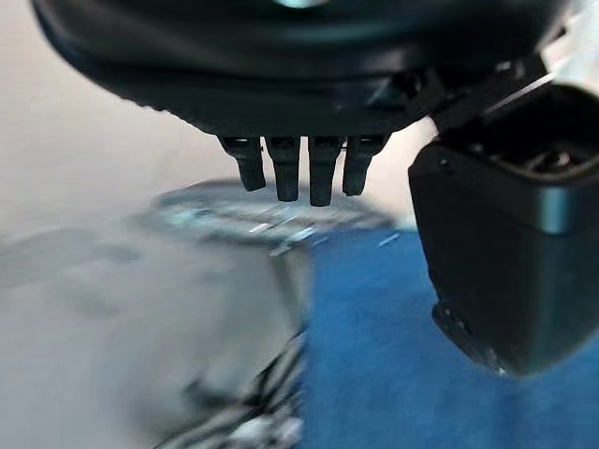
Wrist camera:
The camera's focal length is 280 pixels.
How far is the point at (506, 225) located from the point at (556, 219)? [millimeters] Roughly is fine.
9

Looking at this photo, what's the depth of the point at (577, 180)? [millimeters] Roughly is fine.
44

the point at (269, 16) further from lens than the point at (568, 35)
No.

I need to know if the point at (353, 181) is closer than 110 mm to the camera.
No.

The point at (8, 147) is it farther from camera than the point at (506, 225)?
Yes.

